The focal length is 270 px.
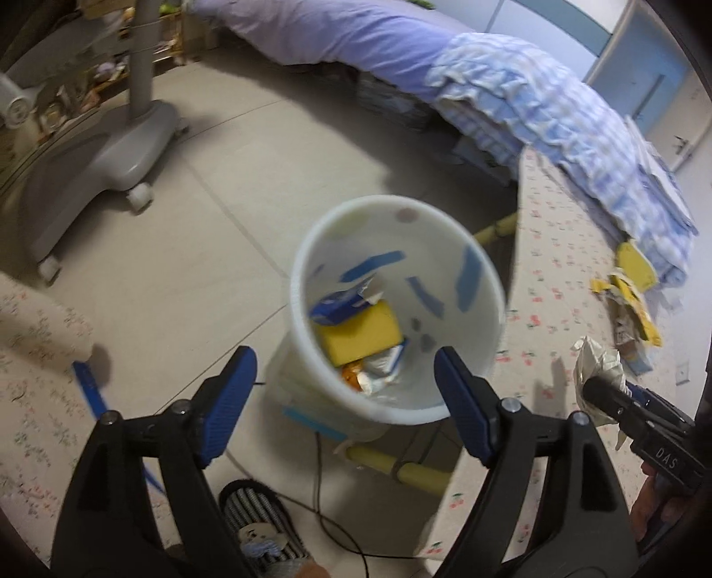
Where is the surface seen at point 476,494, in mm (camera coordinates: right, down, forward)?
(94, 153, 133)

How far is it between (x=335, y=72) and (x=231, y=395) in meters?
1.160

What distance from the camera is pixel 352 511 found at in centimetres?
35.2

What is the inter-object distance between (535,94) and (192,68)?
53.76 inches

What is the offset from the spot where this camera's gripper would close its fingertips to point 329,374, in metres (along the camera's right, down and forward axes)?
(-0.009, 0.023, 0.029)

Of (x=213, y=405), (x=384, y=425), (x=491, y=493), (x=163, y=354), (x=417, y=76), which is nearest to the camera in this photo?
(x=491, y=493)

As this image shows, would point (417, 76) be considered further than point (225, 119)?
No

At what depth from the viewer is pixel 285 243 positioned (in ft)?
1.790

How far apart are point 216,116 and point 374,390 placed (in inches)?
34.79

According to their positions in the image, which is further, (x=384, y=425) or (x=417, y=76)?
(x=417, y=76)

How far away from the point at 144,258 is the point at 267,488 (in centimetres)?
50.2

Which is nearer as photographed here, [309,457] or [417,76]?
[309,457]

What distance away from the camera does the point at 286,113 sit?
0.746 metres

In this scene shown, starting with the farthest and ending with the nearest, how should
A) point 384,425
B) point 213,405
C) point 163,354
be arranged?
point 163,354
point 384,425
point 213,405

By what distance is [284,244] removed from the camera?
545 millimetres

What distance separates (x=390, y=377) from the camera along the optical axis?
0.341 m

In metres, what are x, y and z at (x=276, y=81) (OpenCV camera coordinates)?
(-0.268, -0.780, 0.842)

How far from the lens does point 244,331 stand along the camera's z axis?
0.456 meters

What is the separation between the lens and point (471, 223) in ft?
2.270

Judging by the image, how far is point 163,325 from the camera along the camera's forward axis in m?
0.422

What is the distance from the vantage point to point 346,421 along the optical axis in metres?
0.315

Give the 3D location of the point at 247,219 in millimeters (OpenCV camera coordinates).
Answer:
(-208, -129, 551)

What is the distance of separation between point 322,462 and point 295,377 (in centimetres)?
19.7

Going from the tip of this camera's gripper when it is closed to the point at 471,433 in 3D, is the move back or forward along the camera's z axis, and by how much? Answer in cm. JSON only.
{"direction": "back", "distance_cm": 6.1}

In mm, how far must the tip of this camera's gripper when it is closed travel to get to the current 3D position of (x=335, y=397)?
47

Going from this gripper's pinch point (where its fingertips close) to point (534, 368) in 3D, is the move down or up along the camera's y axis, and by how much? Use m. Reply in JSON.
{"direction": "down", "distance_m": 0.042}

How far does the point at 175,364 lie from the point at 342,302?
0.349 metres
